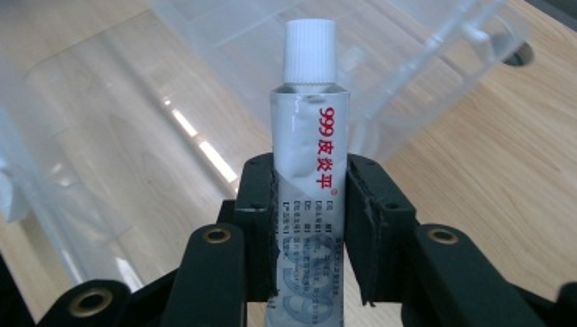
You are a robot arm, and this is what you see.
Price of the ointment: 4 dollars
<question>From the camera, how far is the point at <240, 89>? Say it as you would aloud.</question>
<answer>thirty-four centimetres</answer>
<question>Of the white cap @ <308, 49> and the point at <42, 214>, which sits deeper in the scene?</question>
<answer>the point at <42, 214></answer>
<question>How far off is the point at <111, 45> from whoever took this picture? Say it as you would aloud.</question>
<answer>thirty-six centimetres</answer>
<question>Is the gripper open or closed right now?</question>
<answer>The gripper is closed around a tube.</answer>
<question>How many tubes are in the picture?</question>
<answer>Just one</answer>
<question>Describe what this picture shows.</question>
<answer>A black gripper holds a white tube with red writing and a white cap, above a light wooden surface with clear plastic containers on it.</answer>
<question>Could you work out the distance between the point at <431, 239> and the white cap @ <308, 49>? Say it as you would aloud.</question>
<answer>five centimetres</answer>
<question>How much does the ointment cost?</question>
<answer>4 dollars</answer>
